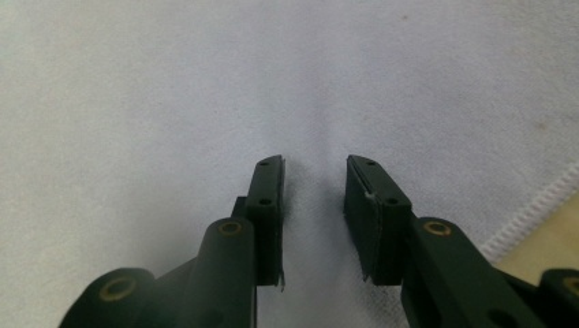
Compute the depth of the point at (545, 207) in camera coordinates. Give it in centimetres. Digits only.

12.5

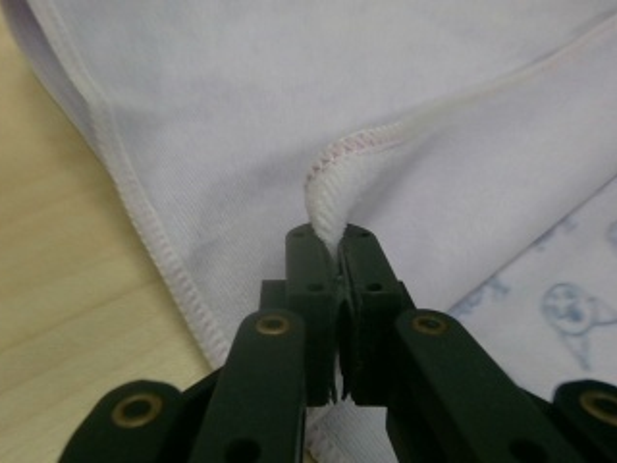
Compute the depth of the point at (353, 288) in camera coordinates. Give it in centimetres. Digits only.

8.0

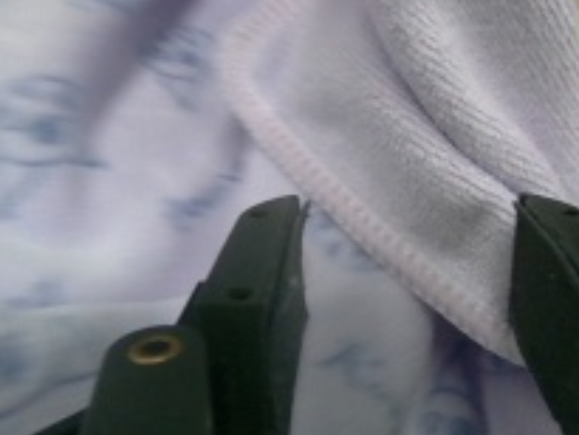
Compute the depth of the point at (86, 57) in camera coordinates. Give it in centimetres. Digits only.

16.4

